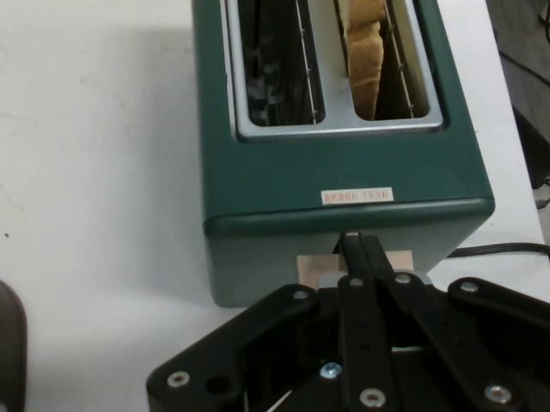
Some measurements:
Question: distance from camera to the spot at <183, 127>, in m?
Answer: 0.407 m

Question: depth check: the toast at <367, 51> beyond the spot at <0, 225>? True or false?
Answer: false

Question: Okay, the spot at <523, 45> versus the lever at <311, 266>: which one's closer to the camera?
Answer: the lever at <311, 266>

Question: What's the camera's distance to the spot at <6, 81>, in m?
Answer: 0.413 m

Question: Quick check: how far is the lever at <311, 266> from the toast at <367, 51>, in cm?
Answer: 9.9 cm

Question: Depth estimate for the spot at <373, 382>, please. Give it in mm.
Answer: 97 mm

